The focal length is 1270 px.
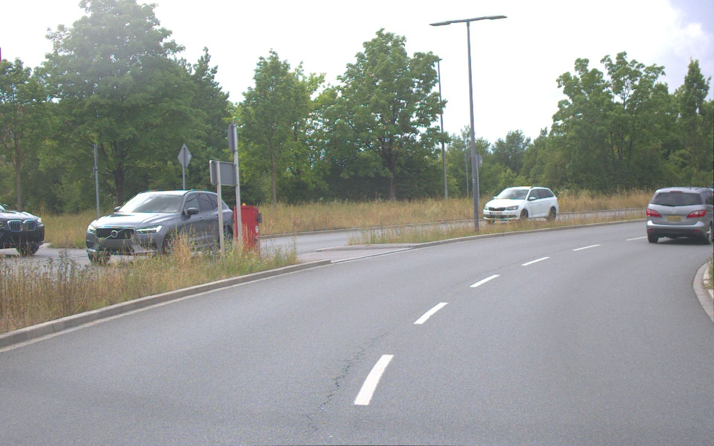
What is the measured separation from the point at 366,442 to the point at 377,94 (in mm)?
61633

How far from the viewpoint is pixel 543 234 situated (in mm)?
39751

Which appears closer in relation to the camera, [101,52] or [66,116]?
[66,116]

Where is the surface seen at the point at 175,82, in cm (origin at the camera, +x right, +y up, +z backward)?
(-873, 657, -6197)

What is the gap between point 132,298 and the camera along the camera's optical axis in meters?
17.3

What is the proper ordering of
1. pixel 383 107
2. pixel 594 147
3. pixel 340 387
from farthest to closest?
pixel 594 147
pixel 383 107
pixel 340 387

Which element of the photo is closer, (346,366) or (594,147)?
(346,366)

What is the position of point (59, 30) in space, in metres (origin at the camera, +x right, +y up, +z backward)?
(-14.57, 9.23, -62.97)

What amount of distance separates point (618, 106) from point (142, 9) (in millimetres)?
27866

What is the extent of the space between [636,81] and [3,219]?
1984 inches

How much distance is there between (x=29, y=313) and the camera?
15.2 m

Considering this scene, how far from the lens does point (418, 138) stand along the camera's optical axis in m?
70.9

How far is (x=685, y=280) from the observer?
23313 millimetres

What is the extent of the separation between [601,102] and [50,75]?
3111 centimetres

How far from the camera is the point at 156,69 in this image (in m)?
63.6

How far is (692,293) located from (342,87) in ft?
174

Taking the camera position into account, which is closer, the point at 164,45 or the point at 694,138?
the point at 164,45

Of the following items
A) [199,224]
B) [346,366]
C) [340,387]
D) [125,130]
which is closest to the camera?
[340,387]

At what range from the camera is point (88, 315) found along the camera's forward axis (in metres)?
15.1

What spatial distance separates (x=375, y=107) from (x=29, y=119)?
19209mm

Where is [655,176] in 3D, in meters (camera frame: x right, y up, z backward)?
(17.80, 2.48, -75.42)

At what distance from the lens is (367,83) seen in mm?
68429

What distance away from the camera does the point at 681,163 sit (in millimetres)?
77595
